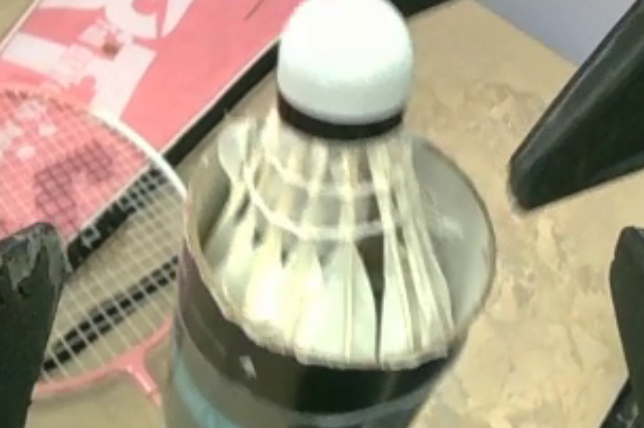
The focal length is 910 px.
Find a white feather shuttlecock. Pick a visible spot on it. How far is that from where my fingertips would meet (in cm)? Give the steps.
Where the fingertips would meet: pixel (357, 245), depth: about 14.8 cm
White feather shuttlecock: pixel (333, 282), depth: about 16.9 cm
Forward = object depth - fingertip depth = 16.9 - 14.8 = 2.1 cm
Right of the fingertips: about -0.6 cm
Down from the fingertips: about 1.1 cm
Total distance = sqrt(forward^2 + right^2 + down^2) = sqrt(2.1^2 + (-0.6)^2 + 1.1^2) = 2.4 cm
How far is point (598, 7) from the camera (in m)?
0.898
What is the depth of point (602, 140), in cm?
16.2
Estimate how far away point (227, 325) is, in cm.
17.2
